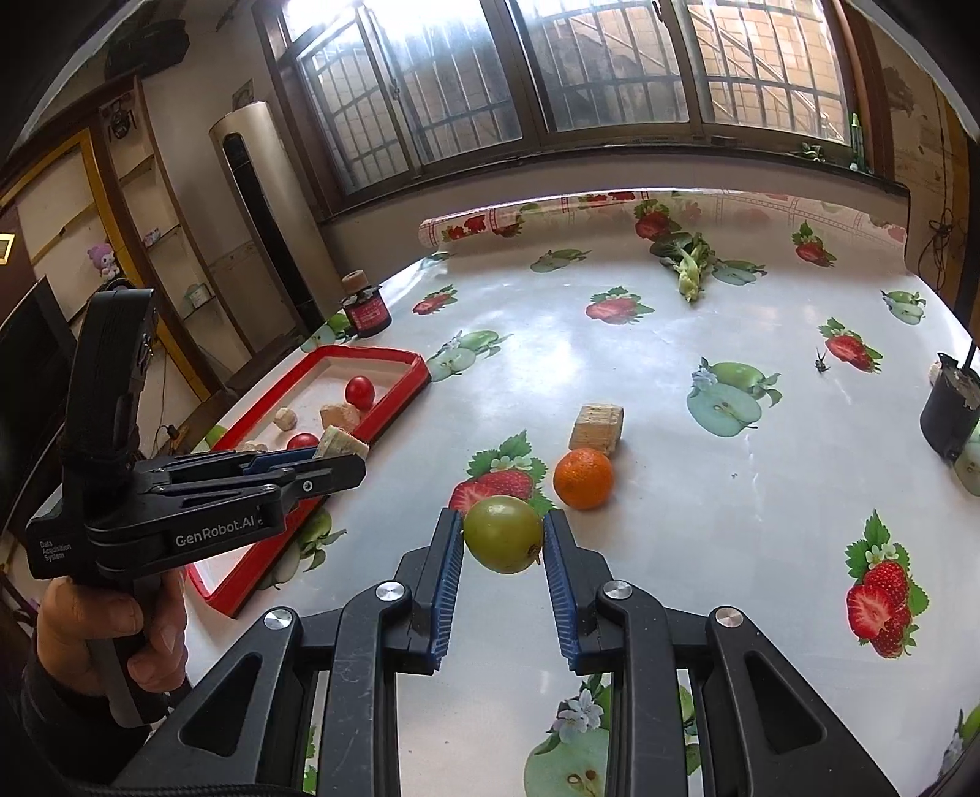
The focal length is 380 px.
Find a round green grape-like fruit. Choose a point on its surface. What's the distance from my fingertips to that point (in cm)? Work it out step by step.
Where the fingertips would meet: at (502, 526), depth ≈ 12.9 cm
Round green grape-like fruit: at (501, 530), depth ≈ 10.9 cm
Ahead = object depth - fingertip depth = 10.9 - 12.9 = -2.0 cm
Right of the fingertips ≈ 0.0 cm
Down from the fingertips ≈ -0.5 cm
Distance = √(ahead² + right² + down²) = √((-2.0)² + 0.0² + (-0.5)²) = 2.1 cm
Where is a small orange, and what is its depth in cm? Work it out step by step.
Position in the image: (583, 480)
Edges: (570, 505), (597, 451)
Apparent size = √((597 - 570)² + (505 - 451)²) = 60 px
Actual size ≈ 3.6 cm
Depth = focal length · actual size / apparent size = 380 · 3.6 / 60 = 22.8 cm
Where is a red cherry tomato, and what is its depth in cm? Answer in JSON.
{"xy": [359, 394], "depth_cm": 34.7}
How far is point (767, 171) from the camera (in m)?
0.764
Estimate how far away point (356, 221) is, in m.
1.770
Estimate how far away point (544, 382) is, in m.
0.326
